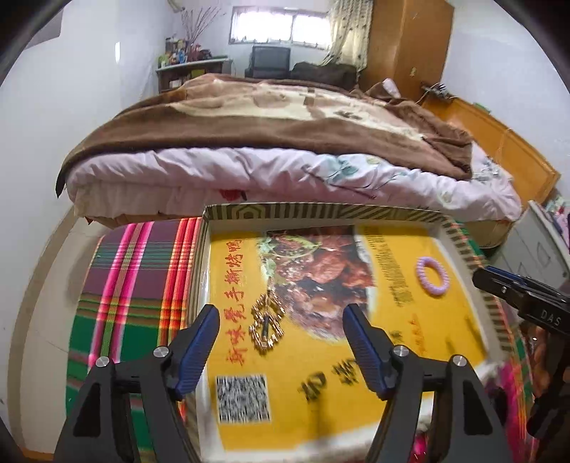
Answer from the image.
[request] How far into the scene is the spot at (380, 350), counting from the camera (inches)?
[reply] Its depth is about 3.0 in.
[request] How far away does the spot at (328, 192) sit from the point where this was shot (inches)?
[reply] It's roughly 19.0 in from the lens.
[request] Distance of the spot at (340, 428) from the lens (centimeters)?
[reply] Around 12.0 cm.
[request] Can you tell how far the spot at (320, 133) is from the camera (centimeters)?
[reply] Roughly 59.5 cm from the viewpoint.
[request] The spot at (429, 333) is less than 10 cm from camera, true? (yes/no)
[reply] no
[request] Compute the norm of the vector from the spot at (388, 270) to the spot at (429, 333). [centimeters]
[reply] It's about 8.4 cm.
